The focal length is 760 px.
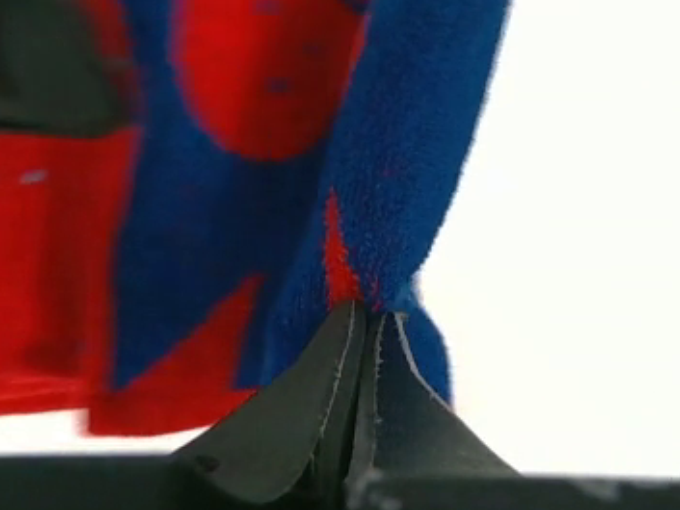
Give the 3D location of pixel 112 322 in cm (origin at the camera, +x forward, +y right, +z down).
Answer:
(21.8, -6.4, 1.9)

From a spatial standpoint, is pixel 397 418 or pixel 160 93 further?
pixel 160 93

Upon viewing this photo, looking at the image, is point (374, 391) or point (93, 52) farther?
point (93, 52)

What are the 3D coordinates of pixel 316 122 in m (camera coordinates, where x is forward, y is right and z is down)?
(0.216, -0.006, -0.038)

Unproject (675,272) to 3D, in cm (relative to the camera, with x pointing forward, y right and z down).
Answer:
(26.0, 11.9, 0.6)

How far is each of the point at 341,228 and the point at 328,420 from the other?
61 mm

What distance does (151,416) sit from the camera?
8.94 inches

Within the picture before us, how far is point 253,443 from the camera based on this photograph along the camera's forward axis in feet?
0.27

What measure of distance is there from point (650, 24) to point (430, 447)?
207 mm

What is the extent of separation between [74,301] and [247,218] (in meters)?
0.05

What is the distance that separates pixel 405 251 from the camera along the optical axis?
5.59 inches

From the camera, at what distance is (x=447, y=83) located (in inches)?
5.25

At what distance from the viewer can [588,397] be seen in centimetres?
26.5

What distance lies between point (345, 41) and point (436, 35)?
0.08 metres

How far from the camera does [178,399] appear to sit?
0.22m

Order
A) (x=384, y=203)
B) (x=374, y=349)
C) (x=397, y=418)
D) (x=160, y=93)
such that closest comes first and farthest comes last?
(x=397, y=418), (x=374, y=349), (x=384, y=203), (x=160, y=93)

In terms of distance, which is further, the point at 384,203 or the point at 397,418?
the point at 384,203

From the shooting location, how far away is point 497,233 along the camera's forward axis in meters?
0.25

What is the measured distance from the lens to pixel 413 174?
137 mm

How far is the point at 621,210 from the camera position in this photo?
0.826 ft

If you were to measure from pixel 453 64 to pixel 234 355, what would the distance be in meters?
0.12

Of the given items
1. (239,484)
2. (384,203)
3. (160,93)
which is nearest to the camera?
(239,484)

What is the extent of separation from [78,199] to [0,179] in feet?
0.07
